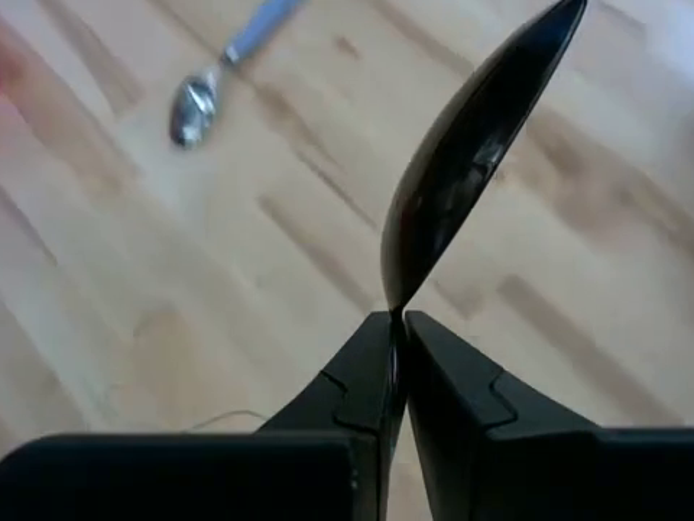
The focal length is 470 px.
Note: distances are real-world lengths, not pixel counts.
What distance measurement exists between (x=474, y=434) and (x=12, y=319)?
1.225ft

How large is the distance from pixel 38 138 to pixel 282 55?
0.201 m

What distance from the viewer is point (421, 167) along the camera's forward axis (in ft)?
0.318

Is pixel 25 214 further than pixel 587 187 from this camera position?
Yes

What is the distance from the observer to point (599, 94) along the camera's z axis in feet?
1.020

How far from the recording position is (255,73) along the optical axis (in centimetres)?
35.4

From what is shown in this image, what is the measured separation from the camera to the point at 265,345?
307 mm

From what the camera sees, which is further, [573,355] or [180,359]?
[180,359]

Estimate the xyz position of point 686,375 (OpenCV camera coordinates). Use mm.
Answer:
(197, 67, 266)

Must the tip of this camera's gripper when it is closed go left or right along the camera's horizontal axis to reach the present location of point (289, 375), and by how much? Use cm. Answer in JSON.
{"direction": "left", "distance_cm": 5.0}

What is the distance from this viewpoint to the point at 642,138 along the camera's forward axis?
0.983 ft

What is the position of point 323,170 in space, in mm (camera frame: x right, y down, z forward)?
(-16, -63, 329)

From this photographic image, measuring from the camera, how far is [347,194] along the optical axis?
32.2 centimetres

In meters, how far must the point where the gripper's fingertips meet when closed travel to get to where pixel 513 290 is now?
0.203

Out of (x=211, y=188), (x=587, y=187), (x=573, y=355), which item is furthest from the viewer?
(x=211, y=188)

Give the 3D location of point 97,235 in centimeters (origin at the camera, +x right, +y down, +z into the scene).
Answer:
(-17.9, -1.8, 34.3)

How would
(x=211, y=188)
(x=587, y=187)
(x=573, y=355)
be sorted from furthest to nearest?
(x=211, y=188), (x=587, y=187), (x=573, y=355)

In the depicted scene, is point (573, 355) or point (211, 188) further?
point (211, 188)

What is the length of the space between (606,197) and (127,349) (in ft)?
1.079

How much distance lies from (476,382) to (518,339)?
0.230 meters

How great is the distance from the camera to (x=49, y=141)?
368 millimetres

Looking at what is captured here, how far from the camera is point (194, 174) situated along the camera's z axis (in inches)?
13.48

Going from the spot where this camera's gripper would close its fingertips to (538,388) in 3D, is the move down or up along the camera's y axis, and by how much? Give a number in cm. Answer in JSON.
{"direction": "down", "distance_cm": 5.8}

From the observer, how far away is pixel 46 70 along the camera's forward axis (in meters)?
0.385

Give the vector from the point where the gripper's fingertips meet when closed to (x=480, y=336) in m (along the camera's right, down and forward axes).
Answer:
(0.069, 0.028, 0.179)

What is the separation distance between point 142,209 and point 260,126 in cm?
10.4

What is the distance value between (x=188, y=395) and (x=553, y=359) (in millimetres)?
229
